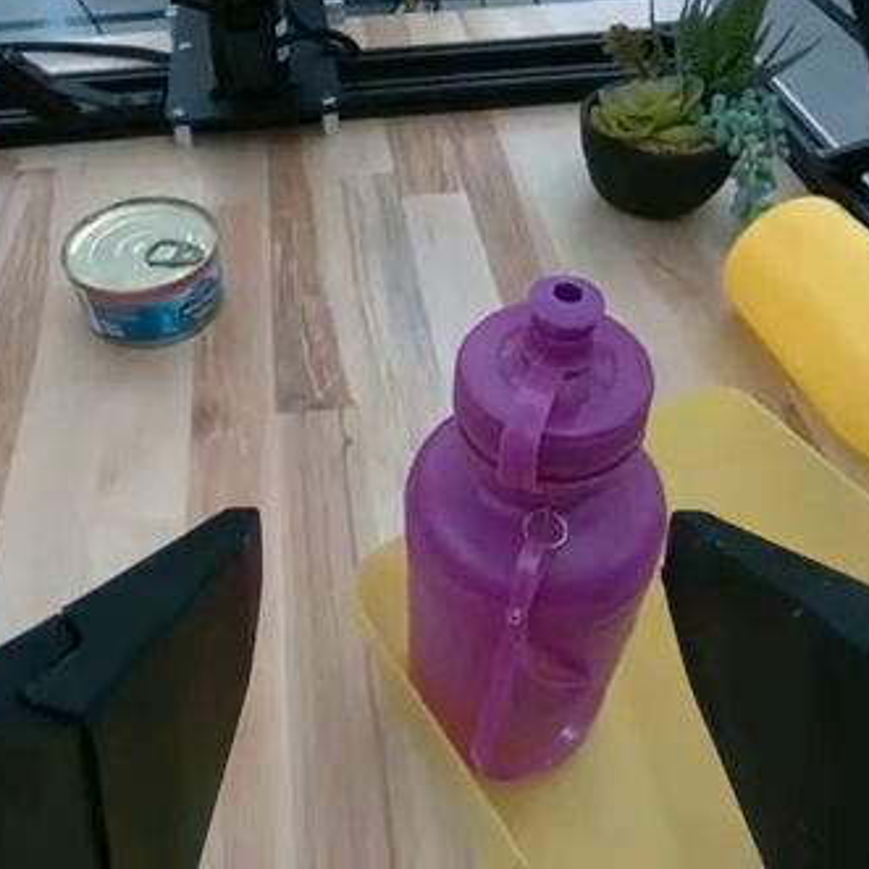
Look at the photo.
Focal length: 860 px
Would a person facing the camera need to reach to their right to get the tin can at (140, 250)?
yes
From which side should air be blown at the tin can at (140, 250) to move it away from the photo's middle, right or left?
right
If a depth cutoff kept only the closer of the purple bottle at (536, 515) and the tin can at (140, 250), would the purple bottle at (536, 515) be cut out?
no
